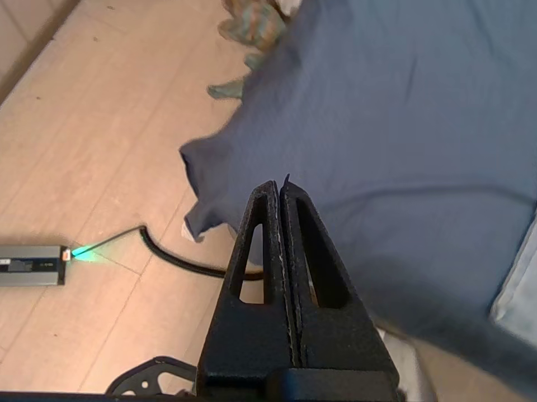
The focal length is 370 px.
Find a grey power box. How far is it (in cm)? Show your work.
Position in the image: (3, 266)
Edge pixels: (18, 245), (18, 286)
Apparent size = 286 - 245 = 41 px
Real size ≈ 11.3 cm
Distance from the camera = focal length × real size / apparent size = 370 × 11.3 / 41 = 102.0 cm
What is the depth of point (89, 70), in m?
1.270
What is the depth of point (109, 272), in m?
1.133
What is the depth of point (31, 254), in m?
1.039
